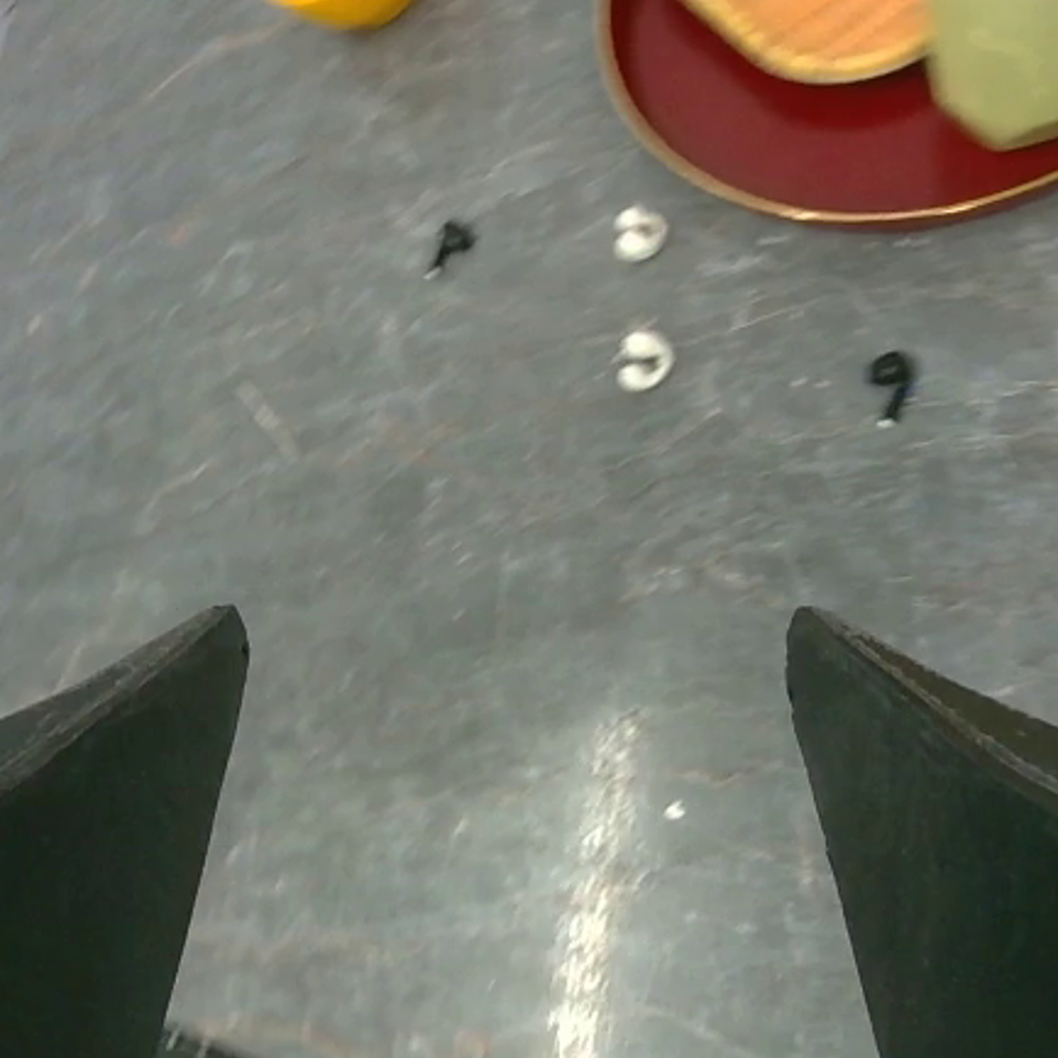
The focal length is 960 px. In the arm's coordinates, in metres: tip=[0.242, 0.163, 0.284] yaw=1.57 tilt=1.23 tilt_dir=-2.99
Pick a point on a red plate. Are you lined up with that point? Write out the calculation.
Red plate: pixel (863, 152)
Where the gripper would land if it went straight down: (795, 747)
Gap right in the picture ≈ 0.060 m
Gap up in the picture ≈ 0.262 m
Picture right, in the arm's axes = (cos(yaw), sin(yaw)) = (cos(1.57), sin(1.57)) = (0.001, 1.000)
Picture up, in the arm's axes = (-sin(yaw), cos(yaw)) = (-1.000, 0.001)
Move = gap right * picture right + gap up * picture up = 0.060 * (0.001, 1.000) + 0.262 * (-1.000, 0.001) = (-0.262, 0.060) m
Goal = tip + move = (0.242, 0.163) + (-0.262, 0.060) = (-0.020, 0.223) m
Distance to move = sqrt((-0.262)^2 + 0.060^2) = 0.269 m
Lined up (within 0.02 m)? 0.269 >= 0.02, so no
